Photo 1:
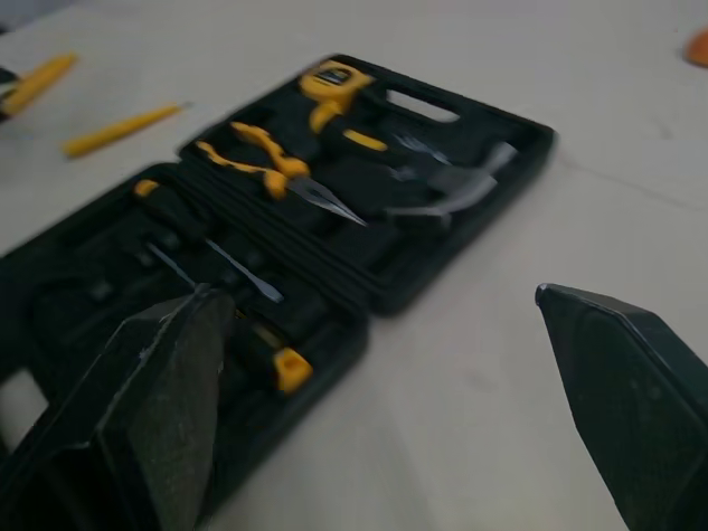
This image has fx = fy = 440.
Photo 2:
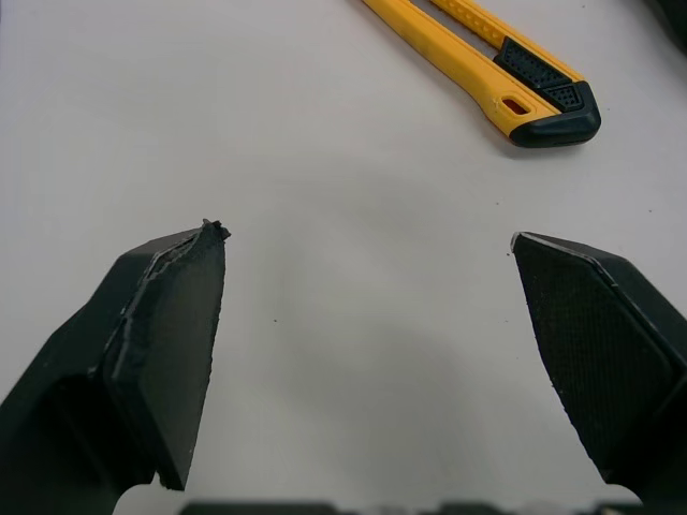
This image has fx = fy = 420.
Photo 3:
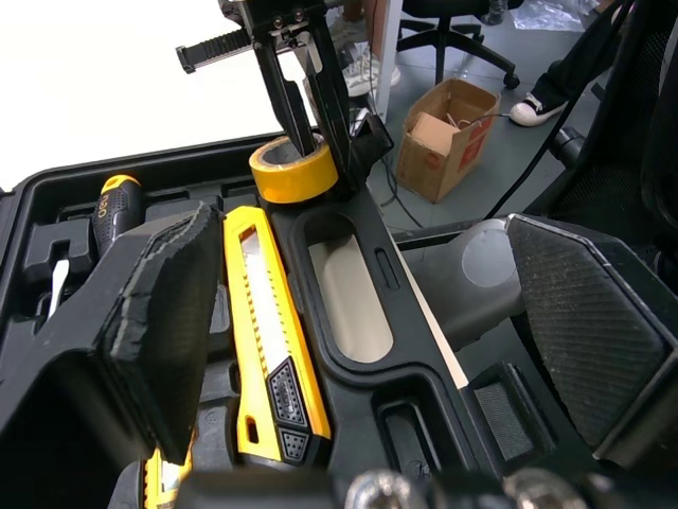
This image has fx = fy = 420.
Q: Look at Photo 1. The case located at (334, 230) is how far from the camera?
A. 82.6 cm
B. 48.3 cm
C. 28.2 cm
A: C
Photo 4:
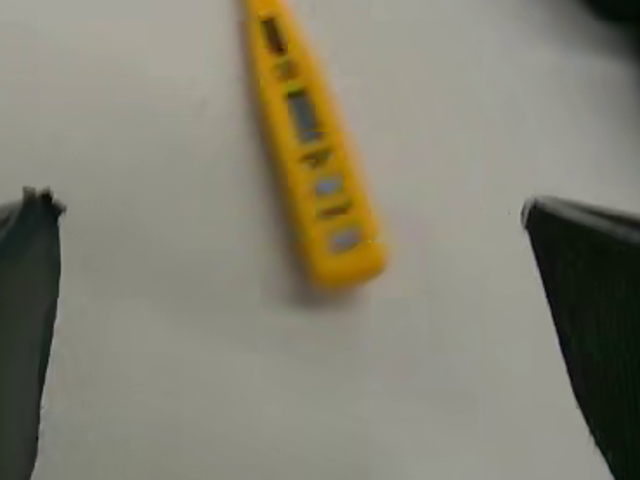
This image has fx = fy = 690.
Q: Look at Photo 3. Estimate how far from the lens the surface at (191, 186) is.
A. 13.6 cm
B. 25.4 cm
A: B
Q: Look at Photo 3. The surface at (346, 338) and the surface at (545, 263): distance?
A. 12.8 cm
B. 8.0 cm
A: A
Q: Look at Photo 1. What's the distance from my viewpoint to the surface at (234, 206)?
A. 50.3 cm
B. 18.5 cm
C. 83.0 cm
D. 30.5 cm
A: D
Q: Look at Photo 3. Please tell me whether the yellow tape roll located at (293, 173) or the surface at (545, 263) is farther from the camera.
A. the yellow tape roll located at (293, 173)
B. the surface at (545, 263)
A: A
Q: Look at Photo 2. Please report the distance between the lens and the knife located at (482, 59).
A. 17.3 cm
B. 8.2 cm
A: A
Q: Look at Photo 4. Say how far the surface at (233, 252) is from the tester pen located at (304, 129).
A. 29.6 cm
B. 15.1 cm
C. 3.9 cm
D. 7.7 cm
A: C
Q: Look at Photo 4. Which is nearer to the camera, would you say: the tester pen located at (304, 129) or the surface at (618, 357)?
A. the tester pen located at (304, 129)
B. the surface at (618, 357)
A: B
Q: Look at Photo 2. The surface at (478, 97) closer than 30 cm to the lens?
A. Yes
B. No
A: A
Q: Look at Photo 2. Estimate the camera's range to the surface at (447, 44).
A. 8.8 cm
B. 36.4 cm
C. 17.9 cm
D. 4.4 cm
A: C
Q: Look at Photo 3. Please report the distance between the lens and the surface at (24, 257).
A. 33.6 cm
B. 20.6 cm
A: B
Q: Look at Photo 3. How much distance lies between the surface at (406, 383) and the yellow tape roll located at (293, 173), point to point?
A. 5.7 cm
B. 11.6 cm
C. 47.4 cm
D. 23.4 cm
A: B
